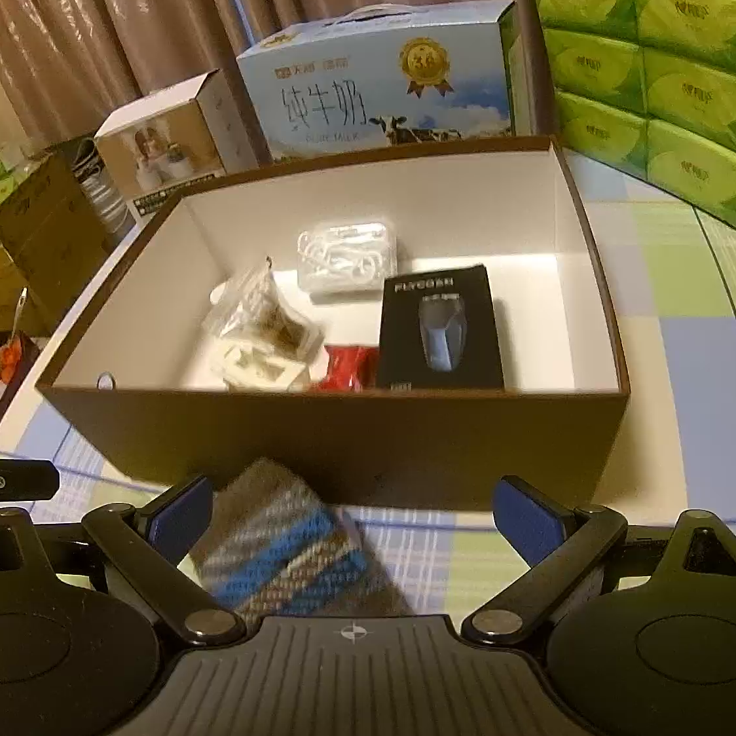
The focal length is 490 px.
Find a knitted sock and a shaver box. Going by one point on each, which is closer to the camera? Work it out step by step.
Knitted sock: pixel (276, 551), depth ≈ 24.8 cm
Shaver box: pixel (439, 340), depth ≈ 31.0 cm
Depths: 24.8 < 31.0
Closer: knitted sock
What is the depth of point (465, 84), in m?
0.371
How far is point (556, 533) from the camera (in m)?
0.092
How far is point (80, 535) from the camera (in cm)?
8.0
